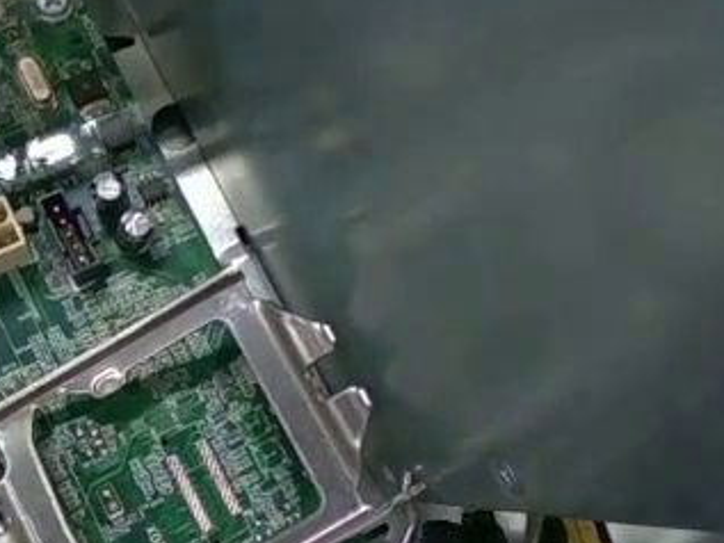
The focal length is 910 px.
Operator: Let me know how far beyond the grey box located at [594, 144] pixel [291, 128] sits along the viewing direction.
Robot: 2.5 in.
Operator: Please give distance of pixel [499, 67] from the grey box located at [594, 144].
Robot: 0.5 in.
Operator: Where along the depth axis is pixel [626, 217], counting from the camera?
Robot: 2.5 in.
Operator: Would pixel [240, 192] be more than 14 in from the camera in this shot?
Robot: No.
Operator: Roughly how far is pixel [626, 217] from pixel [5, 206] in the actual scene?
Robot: 5.0 in.
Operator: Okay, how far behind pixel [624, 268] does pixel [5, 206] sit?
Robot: 3.6 in.
